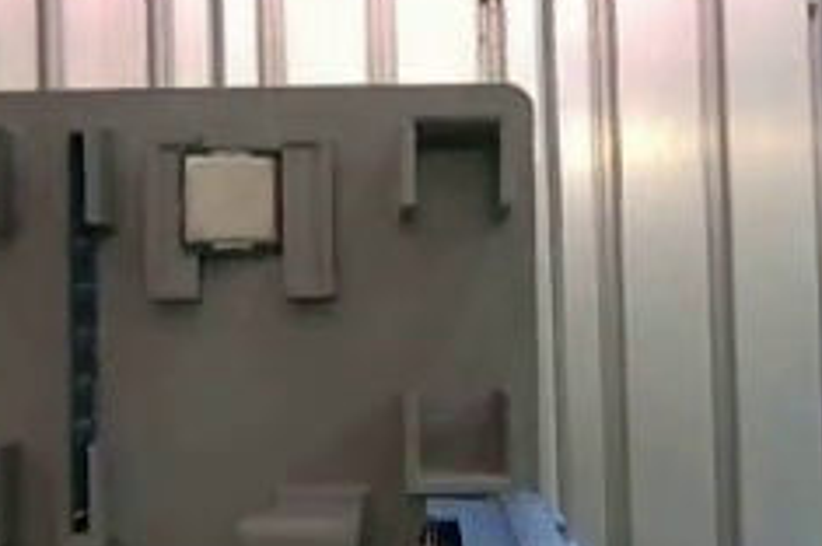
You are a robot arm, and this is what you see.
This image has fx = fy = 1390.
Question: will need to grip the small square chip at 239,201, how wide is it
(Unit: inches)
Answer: Roughly 1.3 in

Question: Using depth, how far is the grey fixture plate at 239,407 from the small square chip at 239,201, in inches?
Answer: Roughly 2.9 in

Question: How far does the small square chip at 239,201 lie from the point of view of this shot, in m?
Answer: Roughly 0.483 m

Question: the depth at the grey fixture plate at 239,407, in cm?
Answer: Roughly 48.9 cm

